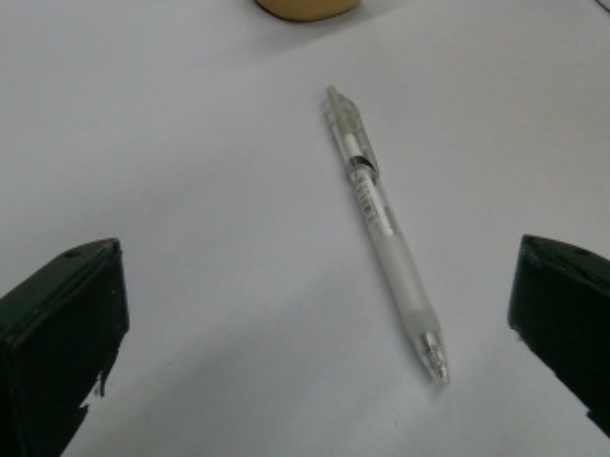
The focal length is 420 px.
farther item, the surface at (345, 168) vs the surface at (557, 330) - The surface at (345, 168)
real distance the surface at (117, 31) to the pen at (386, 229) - 19 cm
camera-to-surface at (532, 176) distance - 21 cm
